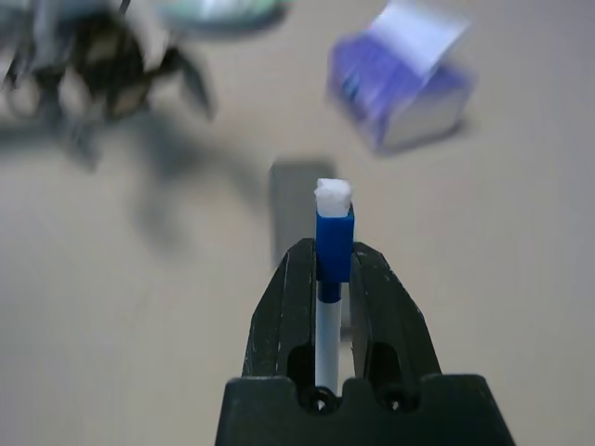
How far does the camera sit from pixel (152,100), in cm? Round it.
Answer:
Pixel (152,100) has a depth from the camera of 40 cm.
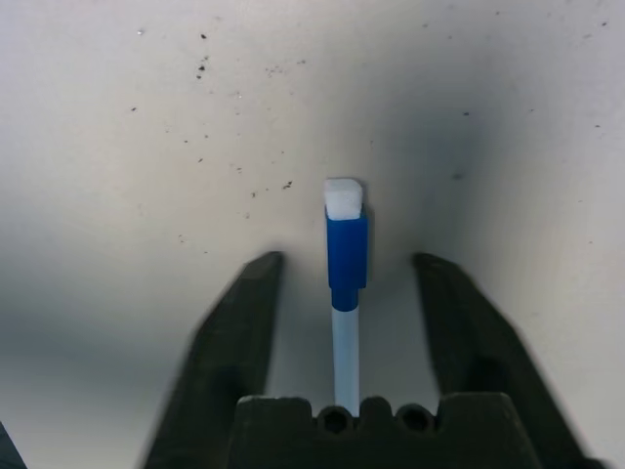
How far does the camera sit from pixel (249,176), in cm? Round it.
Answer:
Pixel (249,176) has a depth from the camera of 11 cm.
